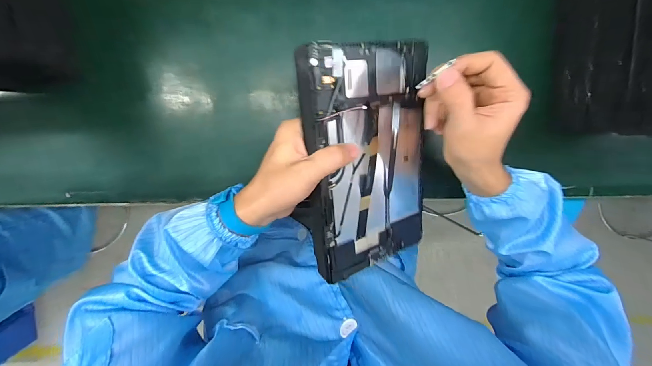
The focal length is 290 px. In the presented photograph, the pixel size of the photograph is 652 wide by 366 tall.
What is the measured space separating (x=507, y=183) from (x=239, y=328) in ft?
1.05

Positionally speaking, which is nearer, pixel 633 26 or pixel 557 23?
pixel 633 26

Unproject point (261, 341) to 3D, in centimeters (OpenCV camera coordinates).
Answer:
(-6.7, 16.6, 30.8)

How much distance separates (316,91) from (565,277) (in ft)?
1.16

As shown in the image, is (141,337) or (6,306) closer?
(141,337)

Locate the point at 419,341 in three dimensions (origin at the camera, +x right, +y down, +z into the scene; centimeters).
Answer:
(9.2, 15.6, 29.0)

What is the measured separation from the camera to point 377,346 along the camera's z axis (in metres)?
0.27

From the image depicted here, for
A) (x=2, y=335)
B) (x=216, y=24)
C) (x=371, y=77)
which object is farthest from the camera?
(x=2, y=335)

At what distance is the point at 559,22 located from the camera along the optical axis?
368 millimetres

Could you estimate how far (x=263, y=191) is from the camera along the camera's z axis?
10.69 inches

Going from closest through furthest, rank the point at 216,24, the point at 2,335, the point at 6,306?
the point at 216,24 → the point at 6,306 → the point at 2,335

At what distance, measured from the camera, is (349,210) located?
0.31 meters

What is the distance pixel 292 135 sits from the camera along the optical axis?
0.28 m

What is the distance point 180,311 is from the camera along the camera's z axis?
1.124ft

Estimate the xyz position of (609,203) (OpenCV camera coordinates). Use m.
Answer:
(1.162, 0.083, 1.207)

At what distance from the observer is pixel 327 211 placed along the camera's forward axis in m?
0.29

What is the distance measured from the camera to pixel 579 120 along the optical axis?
1.173 feet

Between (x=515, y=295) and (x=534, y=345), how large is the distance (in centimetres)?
6.7

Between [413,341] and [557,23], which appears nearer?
[413,341]

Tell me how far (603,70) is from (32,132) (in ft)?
2.37

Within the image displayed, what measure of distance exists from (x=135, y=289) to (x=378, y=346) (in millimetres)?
261

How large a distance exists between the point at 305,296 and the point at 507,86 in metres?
0.30

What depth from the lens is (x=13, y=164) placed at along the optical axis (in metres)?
0.41
